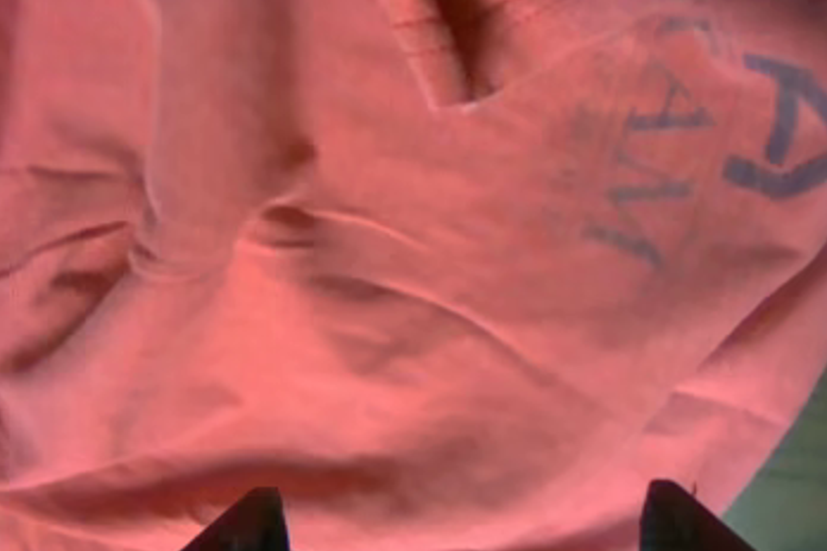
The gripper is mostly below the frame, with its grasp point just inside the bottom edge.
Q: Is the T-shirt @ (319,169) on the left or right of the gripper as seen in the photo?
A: left
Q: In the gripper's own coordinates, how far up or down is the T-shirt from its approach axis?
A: up by 0.5 cm
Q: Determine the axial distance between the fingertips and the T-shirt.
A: approximately 13.9 cm
